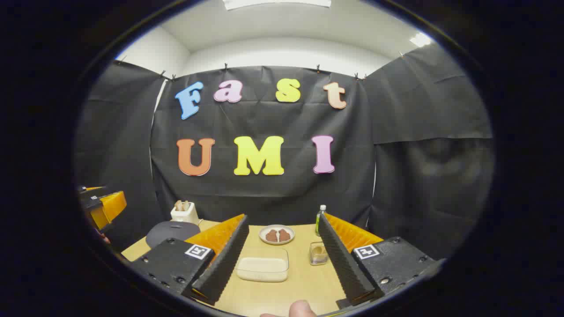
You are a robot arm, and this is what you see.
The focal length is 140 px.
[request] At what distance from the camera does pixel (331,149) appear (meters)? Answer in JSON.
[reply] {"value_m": 1.046}
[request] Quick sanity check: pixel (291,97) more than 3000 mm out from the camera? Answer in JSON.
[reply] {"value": false}
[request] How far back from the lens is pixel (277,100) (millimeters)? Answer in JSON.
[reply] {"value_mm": 1038}
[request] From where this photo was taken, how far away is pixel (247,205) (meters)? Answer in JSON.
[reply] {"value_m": 0.954}
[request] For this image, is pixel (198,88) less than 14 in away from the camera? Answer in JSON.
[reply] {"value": false}
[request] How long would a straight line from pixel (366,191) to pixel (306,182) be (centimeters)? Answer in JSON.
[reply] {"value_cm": 53.7}
